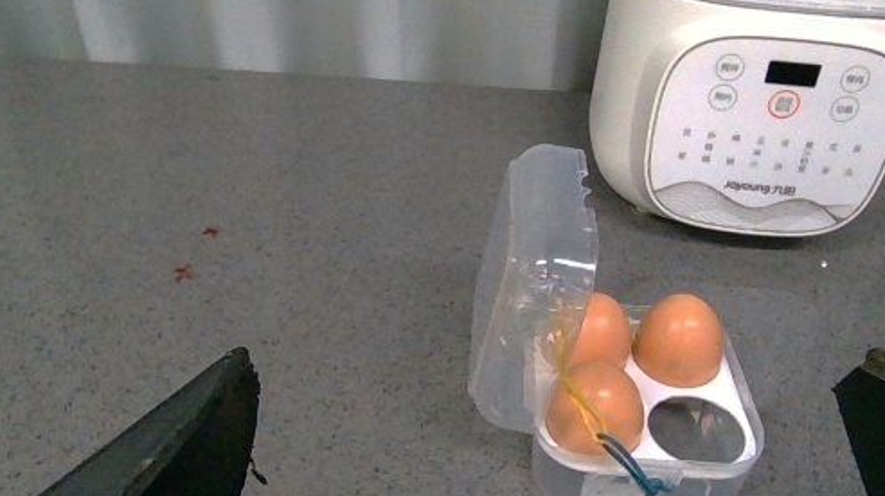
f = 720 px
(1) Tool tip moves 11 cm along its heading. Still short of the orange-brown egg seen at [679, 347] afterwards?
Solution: yes
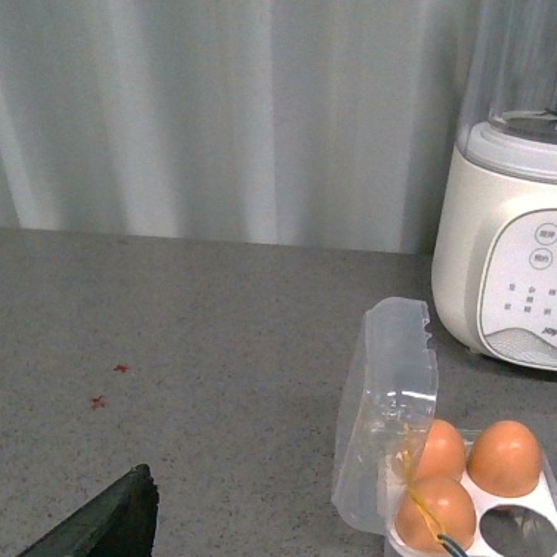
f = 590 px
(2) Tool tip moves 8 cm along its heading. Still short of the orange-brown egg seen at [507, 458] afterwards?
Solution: yes
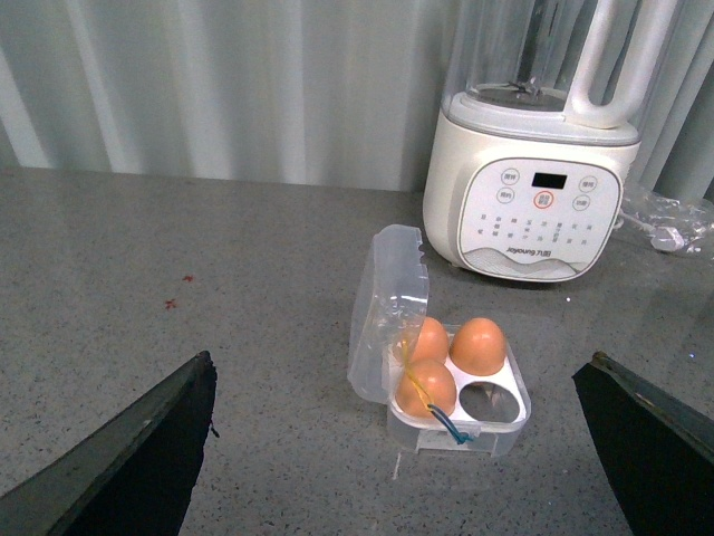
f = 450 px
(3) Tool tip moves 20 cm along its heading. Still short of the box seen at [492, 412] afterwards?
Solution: no
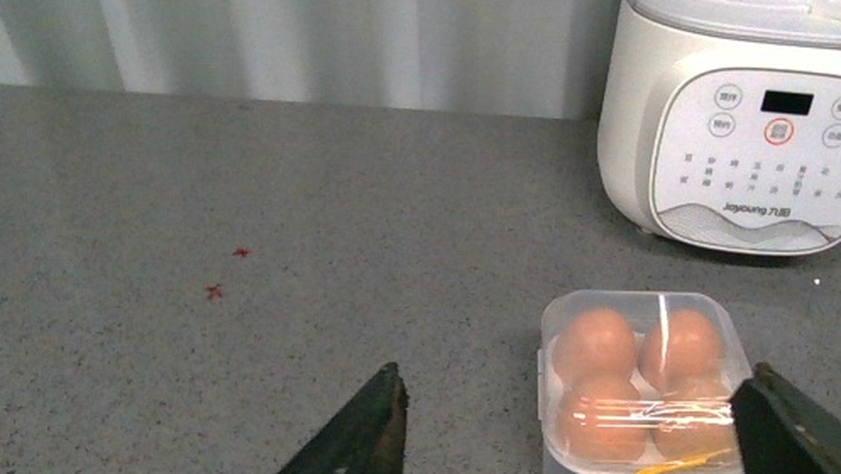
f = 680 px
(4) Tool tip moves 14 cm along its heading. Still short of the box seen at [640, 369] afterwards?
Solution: yes
